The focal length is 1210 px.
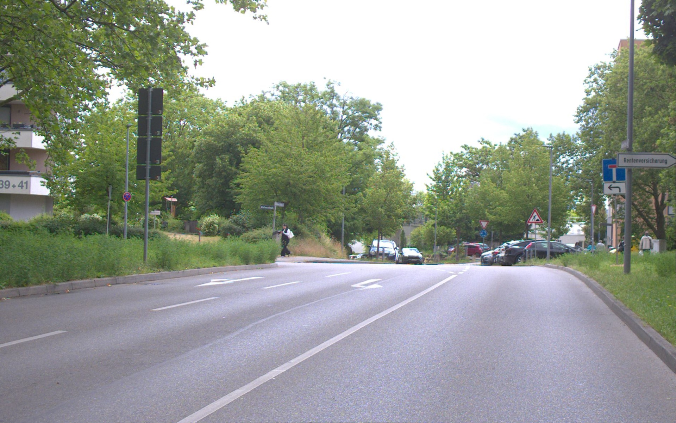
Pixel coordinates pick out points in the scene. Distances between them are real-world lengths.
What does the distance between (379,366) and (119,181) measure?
4889cm

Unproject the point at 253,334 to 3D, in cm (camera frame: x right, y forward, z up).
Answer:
(-93, 1366, -143)

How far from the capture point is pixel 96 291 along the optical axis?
67.8 feet

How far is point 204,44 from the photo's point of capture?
70.4 feet

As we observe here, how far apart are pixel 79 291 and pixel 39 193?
57755 millimetres

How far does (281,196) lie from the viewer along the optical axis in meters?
65.0

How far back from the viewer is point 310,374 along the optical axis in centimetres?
1062

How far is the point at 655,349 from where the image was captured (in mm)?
12762

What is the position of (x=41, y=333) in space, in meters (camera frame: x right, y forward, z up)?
(-3.26, 13.35, -1.39)

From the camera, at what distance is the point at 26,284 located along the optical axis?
756 inches

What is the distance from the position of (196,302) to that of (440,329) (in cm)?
496

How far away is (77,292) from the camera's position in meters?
20.2

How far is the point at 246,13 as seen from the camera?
24.4 m

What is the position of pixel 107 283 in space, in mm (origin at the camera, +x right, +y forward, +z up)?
(-4182, 22062, -1381)

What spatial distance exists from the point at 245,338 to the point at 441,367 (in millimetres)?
2916

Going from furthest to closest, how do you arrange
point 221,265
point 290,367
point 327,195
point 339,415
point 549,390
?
1. point 327,195
2. point 221,265
3. point 290,367
4. point 549,390
5. point 339,415

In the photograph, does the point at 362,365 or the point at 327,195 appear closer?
the point at 362,365

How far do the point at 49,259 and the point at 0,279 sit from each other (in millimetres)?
2993

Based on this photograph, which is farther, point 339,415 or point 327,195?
point 327,195

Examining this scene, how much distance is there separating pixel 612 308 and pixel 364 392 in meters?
9.53

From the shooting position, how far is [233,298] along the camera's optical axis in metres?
19.3

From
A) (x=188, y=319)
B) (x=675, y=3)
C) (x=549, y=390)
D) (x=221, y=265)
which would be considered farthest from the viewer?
(x=221, y=265)

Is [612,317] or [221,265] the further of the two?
[221,265]
